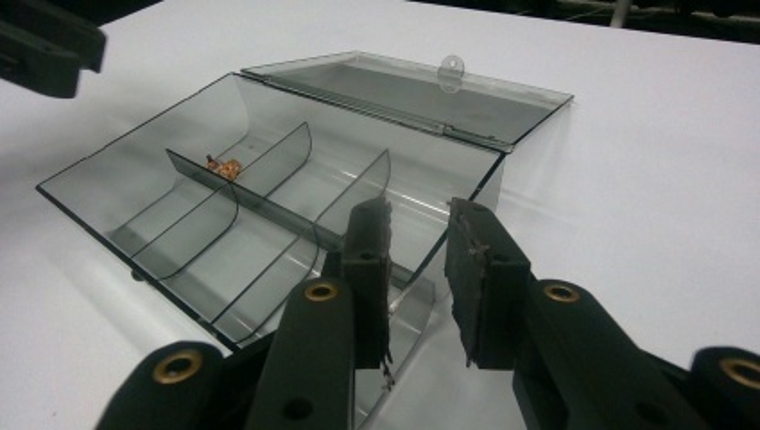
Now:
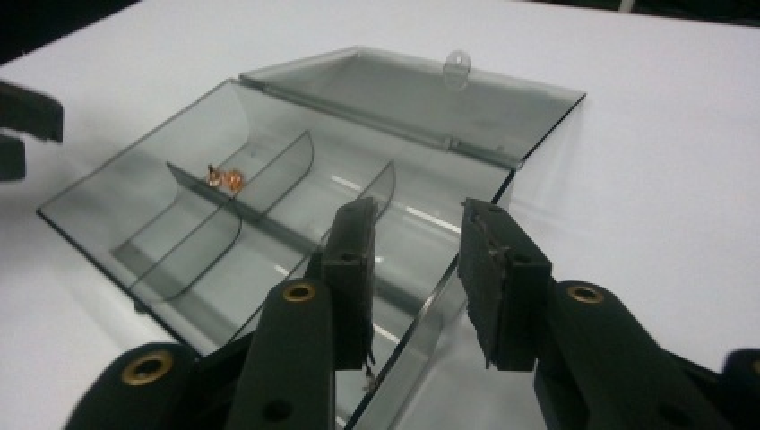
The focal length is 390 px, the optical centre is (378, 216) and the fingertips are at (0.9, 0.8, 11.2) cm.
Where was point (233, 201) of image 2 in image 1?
[232, 185]
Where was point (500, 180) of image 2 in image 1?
[490, 163]
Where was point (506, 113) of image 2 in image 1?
[497, 112]
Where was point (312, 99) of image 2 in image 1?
[312, 91]
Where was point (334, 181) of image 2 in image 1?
[330, 171]
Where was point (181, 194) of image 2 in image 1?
[179, 180]
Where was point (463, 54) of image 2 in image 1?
[457, 58]
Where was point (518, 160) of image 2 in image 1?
[509, 144]
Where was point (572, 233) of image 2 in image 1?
[558, 221]
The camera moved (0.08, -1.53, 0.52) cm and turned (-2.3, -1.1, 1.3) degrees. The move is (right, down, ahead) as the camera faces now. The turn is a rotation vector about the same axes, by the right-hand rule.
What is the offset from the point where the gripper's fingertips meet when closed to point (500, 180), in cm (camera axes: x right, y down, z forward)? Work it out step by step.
Match in image 1: (490, 163)
Lens distortion: small
Without the rotation = (490, 163) rotated by (2.3, 1.1, -1.3) degrees = (497, 144)
Disparity in y = 144 - 180 = -36 px
Pixels from centre = 144 - 216 = -72 px
Depth = (focal length · move down - pixels from centre · move ahead) / disparity = (390 · (-1.53) - (-72) · 0.52) / (-36) = (-596.7 - (-37.44)) / (-36) = -559.26 / (-36) = 15.5 cm
Right of the camera = (x - centre x) · depth / focal length = (500 - 378) · 15.5 / 390 = 4.8 cm
Down from the camera = (y - centre y) · depth / focal length = (180 - 216) · 15.5 / 390 = -1.4 cm
Offset = (right, down, depth) - fingertips = (4.8, -1.4, 15.5) - (0.9, 0.8, 11.2) = (3.9, -2.2, 4.3) cm
Between the fingers? no
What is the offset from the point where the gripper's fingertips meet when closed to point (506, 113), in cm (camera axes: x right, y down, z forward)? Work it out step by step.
Match in image 1: (497, 112)
Lens distortion: small
Without the rotation = (497, 112) rotated by (2.3, 1.1, -1.3) degrees = (504, 92)
Disparity in y = 92 - 113 = -21 px
Pixels from centre = 92 - 216 = -124 px
Depth = (focal length · move down - pixels from centre · move ahead) / disparity = (390 · (-1.53) - (-124) · 0.52) / (-21) = (-596.7 - (-64.48)) / (-21) = -532.22 / (-21) = 25.3 cm
Right of the camera = (x - centre x) · depth / focal length = (506 - 378) · 25.3 / 390 = 8.3 cm
Down from the camera = (y - centre y) · depth / focal length = (113 - 216) · 25.3 / 390 = -6.7 cm
Offset = (right, down, depth) - fingertips = (8.3, -6.7, 25.3) - (0.9, 0.8, 11.2) = (7.4, -7.5, 14.1) cm
Between the fingers? no
